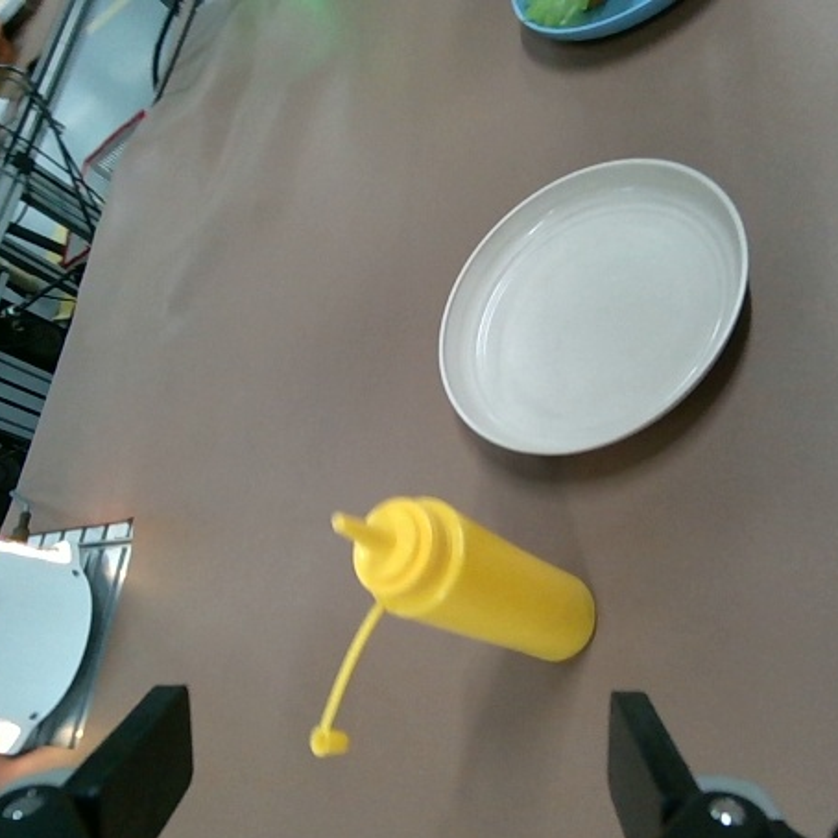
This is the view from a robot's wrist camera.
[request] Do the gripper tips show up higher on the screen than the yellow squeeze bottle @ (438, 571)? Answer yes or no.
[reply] no
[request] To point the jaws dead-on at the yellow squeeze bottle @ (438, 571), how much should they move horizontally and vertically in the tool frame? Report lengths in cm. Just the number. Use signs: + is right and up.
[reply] (+0.6, +0.3)
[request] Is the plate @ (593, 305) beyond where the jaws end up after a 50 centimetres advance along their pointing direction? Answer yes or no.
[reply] no
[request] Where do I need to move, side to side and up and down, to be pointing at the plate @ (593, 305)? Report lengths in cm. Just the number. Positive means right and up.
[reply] (+10.0, +11.4)
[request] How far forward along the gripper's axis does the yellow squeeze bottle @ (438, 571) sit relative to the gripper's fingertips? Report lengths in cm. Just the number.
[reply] 9.8
